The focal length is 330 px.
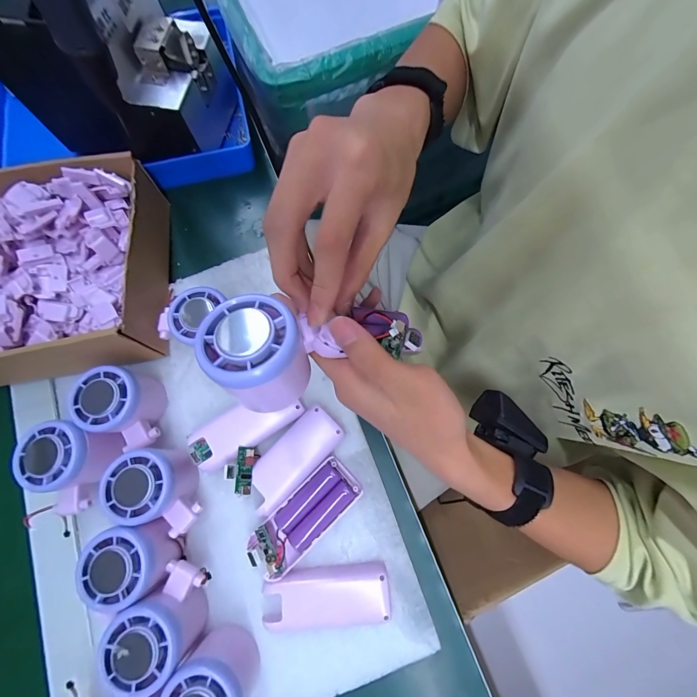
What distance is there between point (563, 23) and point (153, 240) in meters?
0.371

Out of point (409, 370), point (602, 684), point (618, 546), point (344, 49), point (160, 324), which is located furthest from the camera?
point (602, 684)

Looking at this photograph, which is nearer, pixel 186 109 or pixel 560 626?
pixel 186 109

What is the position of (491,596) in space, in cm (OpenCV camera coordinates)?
(15.7, 27.2, 36.6)

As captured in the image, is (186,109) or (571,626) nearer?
(186,109)

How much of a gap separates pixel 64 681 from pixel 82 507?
13.5cm

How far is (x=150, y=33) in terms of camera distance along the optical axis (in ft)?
1.033

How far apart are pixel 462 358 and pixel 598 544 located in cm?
17.5

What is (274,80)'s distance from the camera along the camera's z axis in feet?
1.200

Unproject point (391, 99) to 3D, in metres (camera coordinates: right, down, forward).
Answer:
(0.030, -0.176, 0.235)

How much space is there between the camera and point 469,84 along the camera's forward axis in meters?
0.307

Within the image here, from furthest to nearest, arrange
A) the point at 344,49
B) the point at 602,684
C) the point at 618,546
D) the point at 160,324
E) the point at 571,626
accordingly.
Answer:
the point at 571,626 > the point at 602,684 > the point at 344,49 > the point at 160,324 > the point at 618,546

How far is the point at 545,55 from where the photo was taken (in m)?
0.216

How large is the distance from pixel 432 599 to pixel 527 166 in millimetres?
358

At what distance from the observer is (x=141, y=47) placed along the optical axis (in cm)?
31.2

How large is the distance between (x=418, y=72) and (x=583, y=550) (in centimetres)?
38.0

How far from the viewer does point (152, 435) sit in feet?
0.966

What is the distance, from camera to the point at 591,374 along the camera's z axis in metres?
0.214

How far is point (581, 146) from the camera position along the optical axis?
185 mm

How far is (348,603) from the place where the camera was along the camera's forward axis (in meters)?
0.276

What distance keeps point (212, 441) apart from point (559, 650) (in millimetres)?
807

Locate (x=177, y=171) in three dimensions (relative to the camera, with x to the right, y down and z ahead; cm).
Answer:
(-19.4, -20.1, 37.7)

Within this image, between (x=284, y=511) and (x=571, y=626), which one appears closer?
(x=284, y=511)
